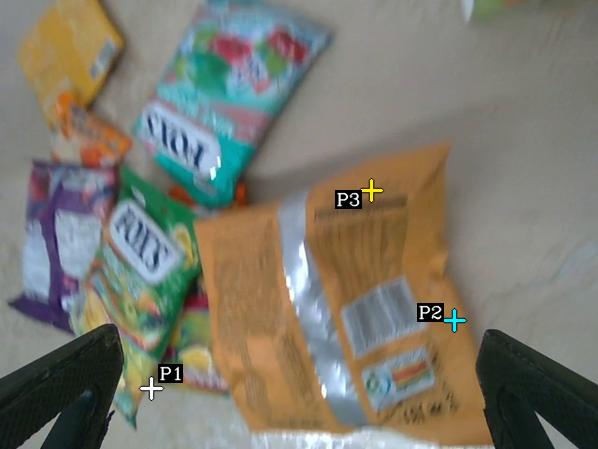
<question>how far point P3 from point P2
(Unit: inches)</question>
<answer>3.5 in</answer>
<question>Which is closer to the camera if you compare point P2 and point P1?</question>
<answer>point P2</answer>
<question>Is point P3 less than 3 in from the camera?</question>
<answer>no</answer>
